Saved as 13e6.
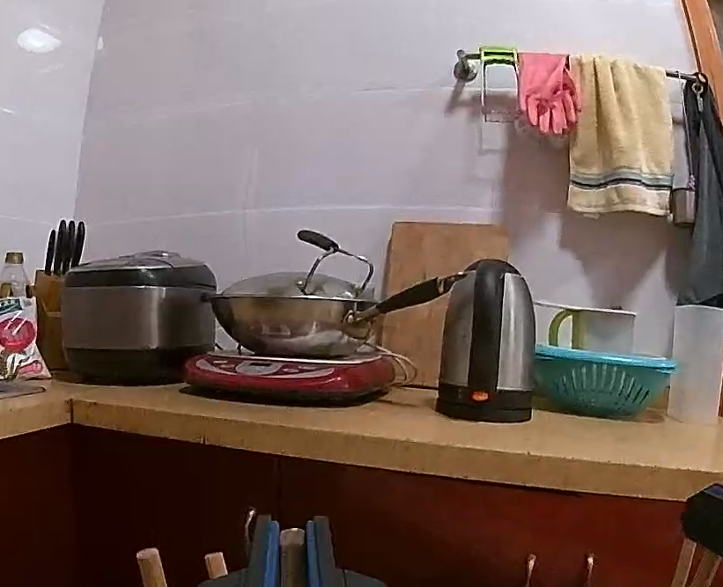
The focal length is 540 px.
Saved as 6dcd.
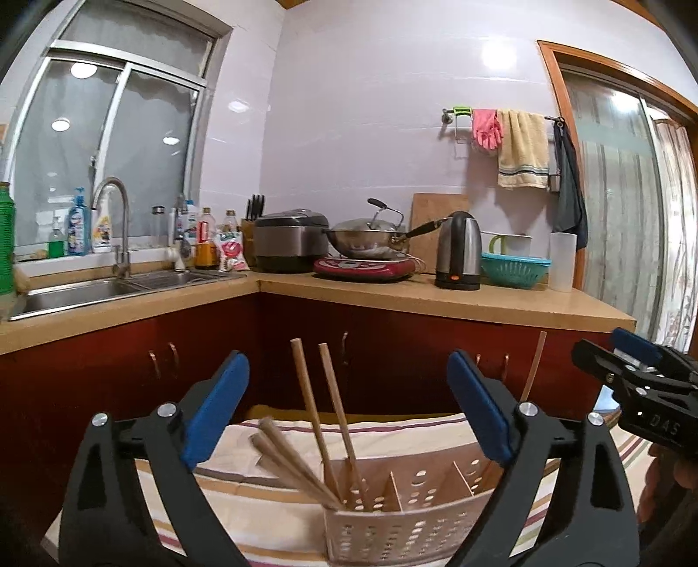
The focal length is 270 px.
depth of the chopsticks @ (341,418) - 19.1 centimetres
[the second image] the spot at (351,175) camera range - 126.5 centimetres
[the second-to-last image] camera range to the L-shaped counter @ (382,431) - 63.3 centimetres
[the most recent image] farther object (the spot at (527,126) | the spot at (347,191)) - The spot at (347,191)
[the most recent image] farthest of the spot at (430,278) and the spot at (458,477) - The spot at (430,278)
